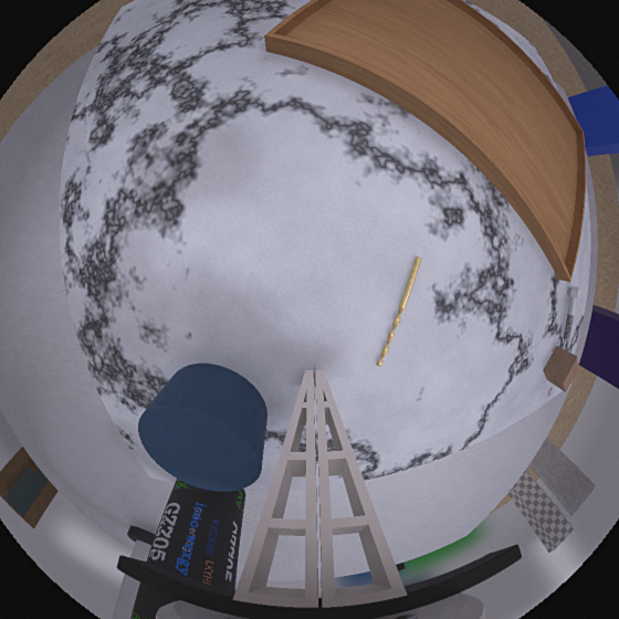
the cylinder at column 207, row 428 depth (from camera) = 7.2 centimeters
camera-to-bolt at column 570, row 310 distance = 11.0 centimeters
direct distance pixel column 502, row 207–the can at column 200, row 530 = 25.0 centimeters
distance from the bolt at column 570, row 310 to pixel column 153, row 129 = 32.3 centimeters
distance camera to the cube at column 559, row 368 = 11.4 centimeters
